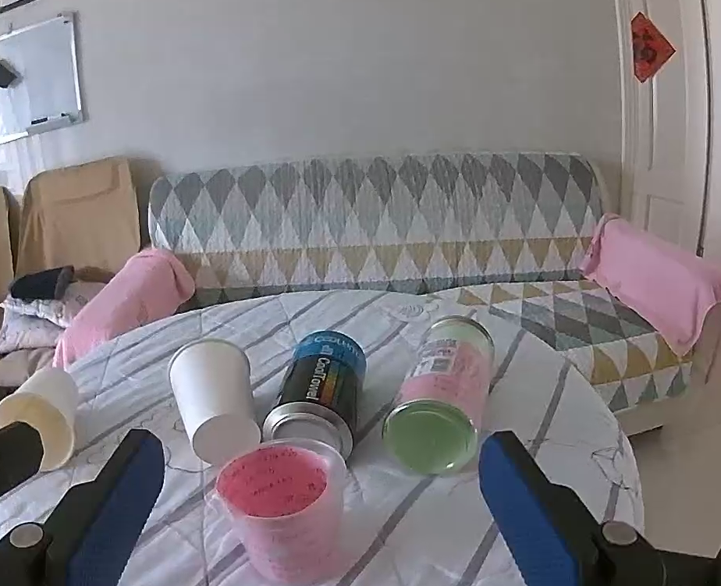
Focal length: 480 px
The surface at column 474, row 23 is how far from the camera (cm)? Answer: about 145.7 cm
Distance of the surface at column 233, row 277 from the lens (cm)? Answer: about 144.0 cm
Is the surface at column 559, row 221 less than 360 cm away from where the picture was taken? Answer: yes
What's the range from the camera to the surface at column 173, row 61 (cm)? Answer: about 139.4 cm
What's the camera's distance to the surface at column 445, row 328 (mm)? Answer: about 390 mm
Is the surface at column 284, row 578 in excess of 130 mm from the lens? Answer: yes
